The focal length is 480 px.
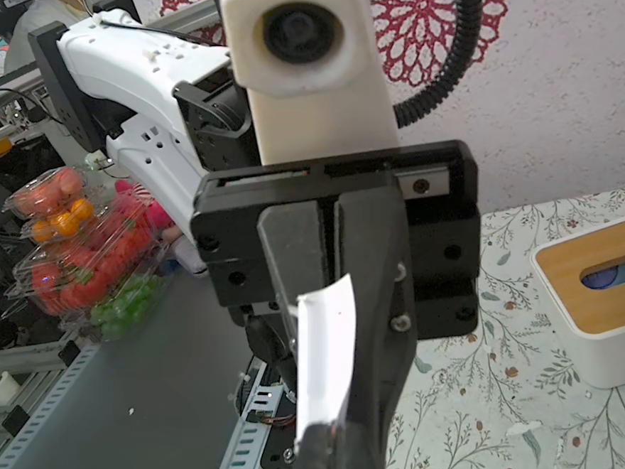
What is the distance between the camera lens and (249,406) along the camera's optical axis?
57.5 cm

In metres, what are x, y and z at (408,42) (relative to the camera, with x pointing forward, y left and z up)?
(0.624, -0.133, 0.246)

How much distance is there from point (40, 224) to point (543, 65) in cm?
77.1

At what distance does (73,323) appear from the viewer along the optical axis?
81.2 cm

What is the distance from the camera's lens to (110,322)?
30.91 inches

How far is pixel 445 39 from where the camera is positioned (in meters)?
0.609

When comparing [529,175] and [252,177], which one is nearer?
[252,177]

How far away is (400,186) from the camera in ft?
0.546

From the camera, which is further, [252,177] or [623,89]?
[623,89]

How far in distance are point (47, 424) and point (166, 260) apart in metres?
0.289

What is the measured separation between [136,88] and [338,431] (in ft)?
1.096

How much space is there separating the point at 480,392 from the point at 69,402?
582mm

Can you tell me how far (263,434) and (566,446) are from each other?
0.970ft

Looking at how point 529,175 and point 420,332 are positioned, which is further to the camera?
point 529,175

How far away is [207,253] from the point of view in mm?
172

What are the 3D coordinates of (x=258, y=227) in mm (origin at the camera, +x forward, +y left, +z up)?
(164, 18, 3)

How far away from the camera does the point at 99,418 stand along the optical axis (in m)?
0.677

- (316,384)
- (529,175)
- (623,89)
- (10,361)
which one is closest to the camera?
(316,384)

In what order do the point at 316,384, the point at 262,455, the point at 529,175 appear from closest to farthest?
the point at 316,384, the point at 262,455, the point at 529,175

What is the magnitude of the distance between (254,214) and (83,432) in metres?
0.628

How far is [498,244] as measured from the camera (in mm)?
608

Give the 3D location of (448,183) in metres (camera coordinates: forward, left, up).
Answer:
(0.166, -0.049, 0.017)

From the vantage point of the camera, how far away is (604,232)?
1.526 feet
